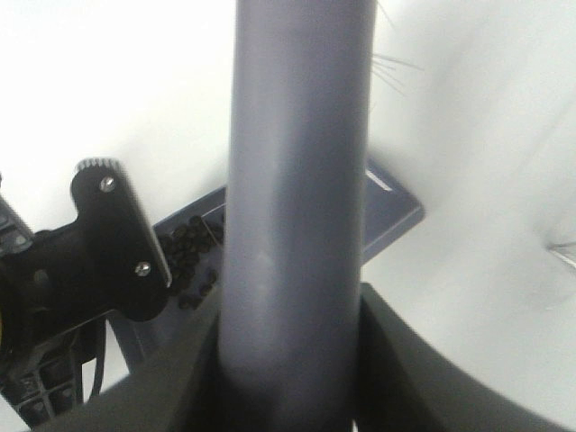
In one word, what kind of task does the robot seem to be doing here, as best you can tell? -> Picking
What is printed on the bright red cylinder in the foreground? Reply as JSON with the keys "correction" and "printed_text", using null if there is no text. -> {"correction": "The cylinder in the foreground is grey, not bright red, and no print is visible on it.", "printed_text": null}
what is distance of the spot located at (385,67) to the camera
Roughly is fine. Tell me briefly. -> That's 11 in.
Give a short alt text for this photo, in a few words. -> Blurry grey cylinder above a dark tray
